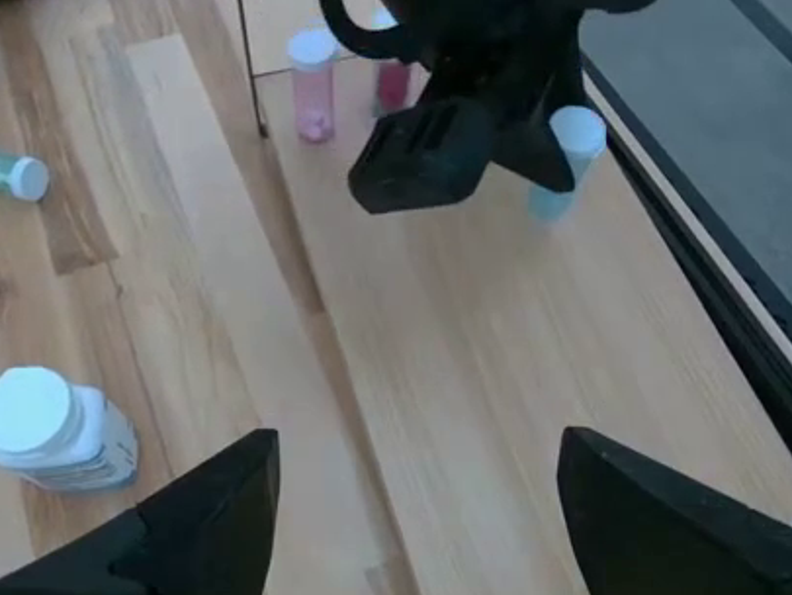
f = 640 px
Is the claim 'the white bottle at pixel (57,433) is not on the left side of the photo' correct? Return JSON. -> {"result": "no"}
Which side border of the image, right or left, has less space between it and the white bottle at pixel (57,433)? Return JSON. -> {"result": "left"}
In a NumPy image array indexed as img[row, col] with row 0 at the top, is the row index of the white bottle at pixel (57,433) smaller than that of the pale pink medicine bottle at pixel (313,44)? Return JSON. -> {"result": "no"}
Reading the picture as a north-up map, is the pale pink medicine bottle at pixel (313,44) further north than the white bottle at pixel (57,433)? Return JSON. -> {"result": "yes"}
